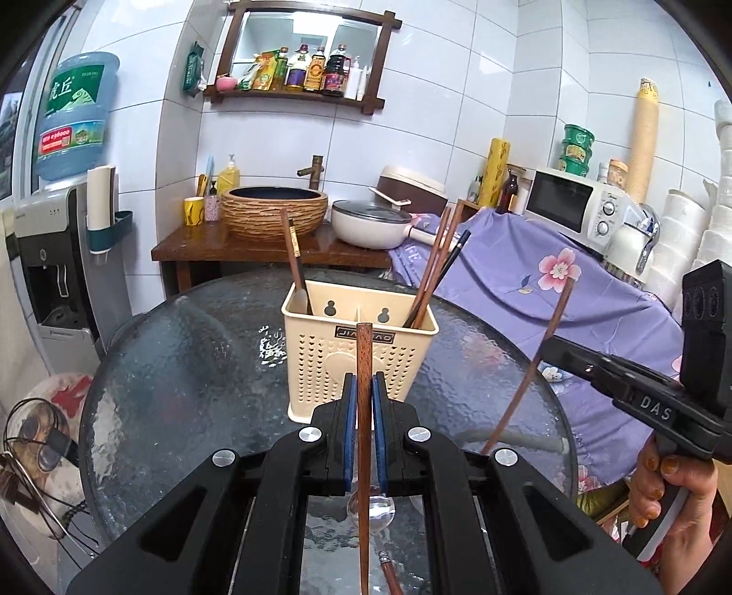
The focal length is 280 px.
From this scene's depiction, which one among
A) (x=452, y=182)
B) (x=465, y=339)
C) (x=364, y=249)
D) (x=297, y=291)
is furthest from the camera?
(x=452, y=182)

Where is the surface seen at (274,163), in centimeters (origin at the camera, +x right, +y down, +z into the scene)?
(-39.4, -62.2, 105.2)

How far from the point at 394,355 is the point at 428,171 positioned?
1236 mm

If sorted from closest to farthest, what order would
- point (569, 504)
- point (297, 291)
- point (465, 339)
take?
1. point (569, 504)
2. point (297, 291)
3. point (465, 339)

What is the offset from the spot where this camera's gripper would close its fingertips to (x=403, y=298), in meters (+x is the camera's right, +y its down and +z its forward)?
(0.042, -0.045, 0.178)

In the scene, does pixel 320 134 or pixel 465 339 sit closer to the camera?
pixel 465 339

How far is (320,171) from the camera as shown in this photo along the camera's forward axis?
1056mm

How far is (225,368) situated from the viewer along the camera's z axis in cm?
36.6

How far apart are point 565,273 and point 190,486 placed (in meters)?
0.978

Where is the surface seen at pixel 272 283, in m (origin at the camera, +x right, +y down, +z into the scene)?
(-0.210, -0.054, 0.612)

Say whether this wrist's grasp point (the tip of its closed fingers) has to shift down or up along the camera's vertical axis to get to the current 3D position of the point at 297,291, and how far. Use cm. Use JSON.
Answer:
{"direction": "up", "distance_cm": 5.2}

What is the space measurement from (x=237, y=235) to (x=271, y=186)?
33.0 centimetres

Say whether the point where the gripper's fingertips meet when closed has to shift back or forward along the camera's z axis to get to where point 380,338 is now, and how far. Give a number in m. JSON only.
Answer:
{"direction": "forward", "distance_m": 0.119}

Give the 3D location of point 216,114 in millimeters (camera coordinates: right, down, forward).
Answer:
(-636, -824, 861)

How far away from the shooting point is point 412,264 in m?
0.925

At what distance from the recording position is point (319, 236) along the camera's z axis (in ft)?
3.188

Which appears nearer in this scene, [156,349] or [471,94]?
[156,349]

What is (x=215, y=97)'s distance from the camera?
0.791 meters

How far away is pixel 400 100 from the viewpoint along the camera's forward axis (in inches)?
40.15

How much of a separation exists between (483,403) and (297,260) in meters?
0.341

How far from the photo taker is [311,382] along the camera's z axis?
0.281 metres

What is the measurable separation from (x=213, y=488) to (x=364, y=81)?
1.323 metres

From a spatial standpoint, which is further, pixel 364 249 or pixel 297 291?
pixel 364 249

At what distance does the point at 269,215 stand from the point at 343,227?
0.799ft

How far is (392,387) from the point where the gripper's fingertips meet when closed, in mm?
166

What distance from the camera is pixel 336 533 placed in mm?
203

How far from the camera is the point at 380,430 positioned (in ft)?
0.276
